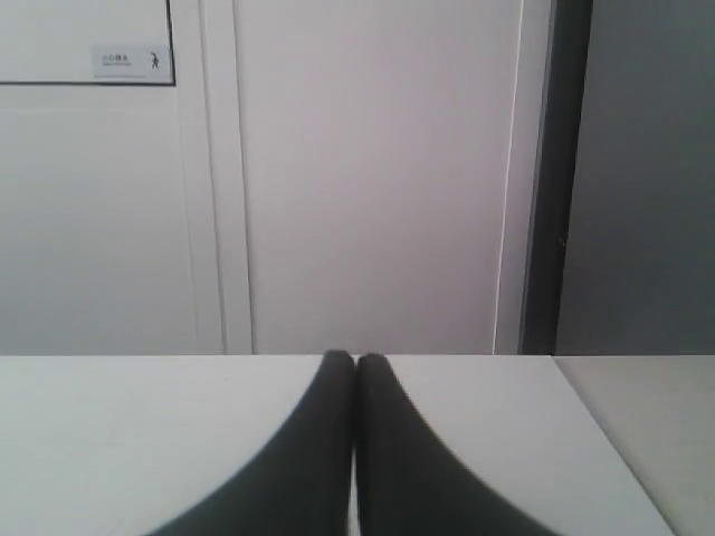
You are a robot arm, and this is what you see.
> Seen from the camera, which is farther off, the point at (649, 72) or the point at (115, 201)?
The point at (115, 201)
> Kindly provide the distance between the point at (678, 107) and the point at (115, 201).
0.965 meters
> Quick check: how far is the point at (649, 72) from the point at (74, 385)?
0.914 meters
